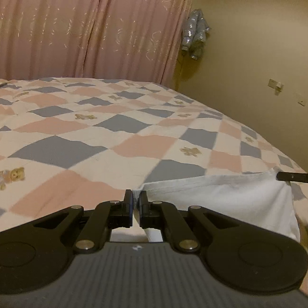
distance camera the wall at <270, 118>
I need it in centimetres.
Approximately 159.8 cm.
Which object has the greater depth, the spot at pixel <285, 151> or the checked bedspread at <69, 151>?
My answer is the spot at pixel <285, 151>.
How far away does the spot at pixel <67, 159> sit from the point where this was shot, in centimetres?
Close to 32.7 cm.
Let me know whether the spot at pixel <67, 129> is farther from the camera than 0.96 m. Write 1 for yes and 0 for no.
0
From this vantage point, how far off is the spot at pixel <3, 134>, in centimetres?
Roughly 31.5 cm from the viewpoint.
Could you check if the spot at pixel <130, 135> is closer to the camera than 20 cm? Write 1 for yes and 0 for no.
0
